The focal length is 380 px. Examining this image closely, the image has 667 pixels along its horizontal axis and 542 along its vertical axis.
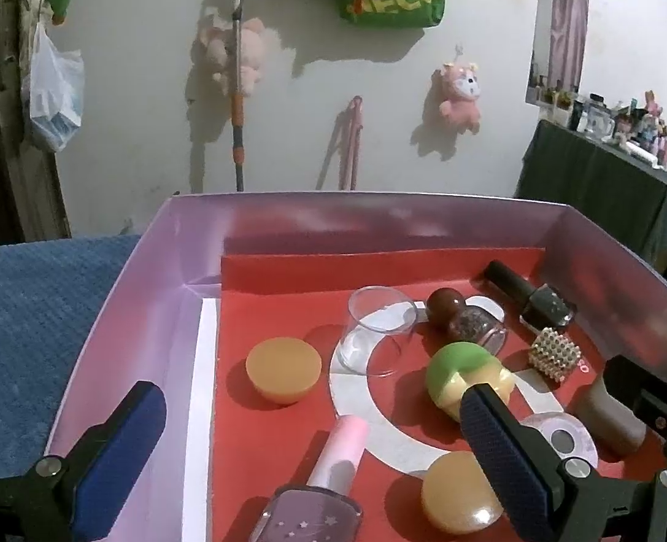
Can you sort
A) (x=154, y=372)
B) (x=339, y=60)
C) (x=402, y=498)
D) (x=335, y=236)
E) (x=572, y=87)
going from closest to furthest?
(x=402, y=498) < (x=154, y=372) < (x=335, y=236) < (x=339, y=60) < (x=572, y=87)

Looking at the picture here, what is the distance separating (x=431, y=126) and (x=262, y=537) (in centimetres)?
136.2

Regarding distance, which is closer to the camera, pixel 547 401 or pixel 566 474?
pixel 566 474

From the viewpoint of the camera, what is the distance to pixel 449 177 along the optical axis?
4.540 ft

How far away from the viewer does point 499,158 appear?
137.2 centimetres

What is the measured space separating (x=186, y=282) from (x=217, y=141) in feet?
3.461

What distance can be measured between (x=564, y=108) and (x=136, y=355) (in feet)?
5.332

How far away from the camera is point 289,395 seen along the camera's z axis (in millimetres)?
171

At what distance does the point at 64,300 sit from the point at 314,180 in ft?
3.732

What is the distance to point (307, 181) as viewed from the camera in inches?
51.32

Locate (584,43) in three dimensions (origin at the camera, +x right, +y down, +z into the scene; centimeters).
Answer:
(108.5, -96.8, 112.6)

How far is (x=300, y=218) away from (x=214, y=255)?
6.3cm

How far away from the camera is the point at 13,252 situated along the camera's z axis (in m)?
0.273

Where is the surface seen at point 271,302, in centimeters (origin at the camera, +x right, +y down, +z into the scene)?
(-4.0, 2.1, 24.5)

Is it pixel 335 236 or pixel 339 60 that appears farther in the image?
pixel 339 60

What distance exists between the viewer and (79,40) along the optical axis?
2.816 ft

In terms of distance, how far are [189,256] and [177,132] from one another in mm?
1075

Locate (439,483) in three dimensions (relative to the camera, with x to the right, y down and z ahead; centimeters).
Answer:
(4.3, 8.4, 12.9)

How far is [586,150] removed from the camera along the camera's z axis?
3.488 feet

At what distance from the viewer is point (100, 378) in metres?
0.115

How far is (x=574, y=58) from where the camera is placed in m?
1.162

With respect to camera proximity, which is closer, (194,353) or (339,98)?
(194,353)

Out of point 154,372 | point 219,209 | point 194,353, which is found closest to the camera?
point 154,372
